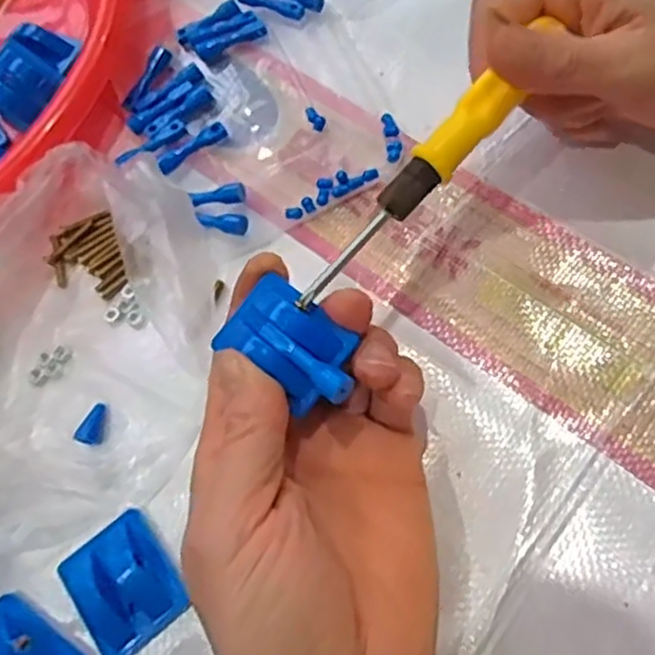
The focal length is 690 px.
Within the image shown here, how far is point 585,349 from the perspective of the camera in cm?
27.6

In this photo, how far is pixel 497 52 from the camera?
22.4cm

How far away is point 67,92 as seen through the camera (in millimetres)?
362

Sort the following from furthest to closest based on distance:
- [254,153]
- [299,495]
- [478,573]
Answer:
[254,153], [478,573], [299,495]

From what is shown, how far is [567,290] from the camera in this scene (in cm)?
28.5

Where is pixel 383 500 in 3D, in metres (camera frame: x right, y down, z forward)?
(0.020, 0.058, 0.246)

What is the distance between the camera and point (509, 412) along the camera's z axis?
0.277 metres

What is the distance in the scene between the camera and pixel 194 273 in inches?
11.75

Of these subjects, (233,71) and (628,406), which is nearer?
(628,406)

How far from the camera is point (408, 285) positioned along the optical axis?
0.304m

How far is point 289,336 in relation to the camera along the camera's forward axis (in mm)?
239

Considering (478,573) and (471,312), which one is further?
(471,312)

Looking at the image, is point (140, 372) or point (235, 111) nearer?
point (140, 372)

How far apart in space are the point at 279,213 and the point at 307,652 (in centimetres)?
19.0

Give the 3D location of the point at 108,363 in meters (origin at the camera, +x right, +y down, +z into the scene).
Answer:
(-0.092, 0.013, 0.326)

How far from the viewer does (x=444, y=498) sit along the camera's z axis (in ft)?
0.898

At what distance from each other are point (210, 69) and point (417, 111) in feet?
0.378

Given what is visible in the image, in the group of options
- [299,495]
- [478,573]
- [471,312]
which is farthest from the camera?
[471,312]

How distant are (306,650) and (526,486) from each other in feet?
0.340

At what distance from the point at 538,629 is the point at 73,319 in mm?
233

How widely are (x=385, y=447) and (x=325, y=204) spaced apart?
0.395ft

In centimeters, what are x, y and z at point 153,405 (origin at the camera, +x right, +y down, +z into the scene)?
(-7.1, 3.1, 31.5)

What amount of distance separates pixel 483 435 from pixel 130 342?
15.9cm
